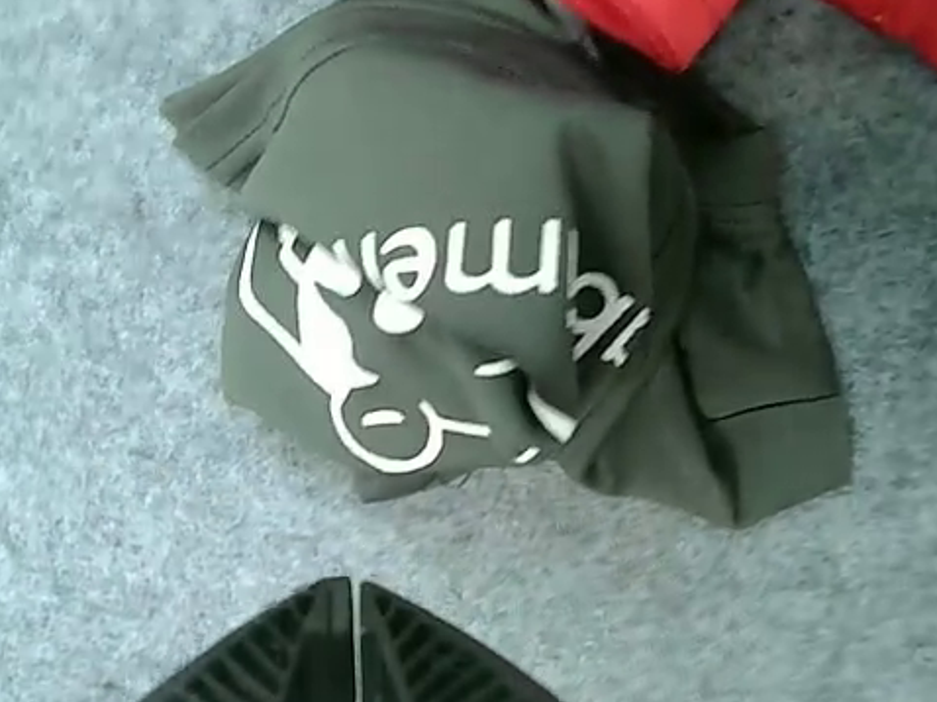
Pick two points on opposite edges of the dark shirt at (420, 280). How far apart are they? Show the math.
Actual size ~ 14.4 cm
Opposite edges: (223, 324), (780, 202)
Size in the image = sqrt((780 - 223)**2 + (324 - 202)**2) = 570 px
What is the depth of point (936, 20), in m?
0.200
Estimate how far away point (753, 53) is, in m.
0.222
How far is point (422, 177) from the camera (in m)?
0.168
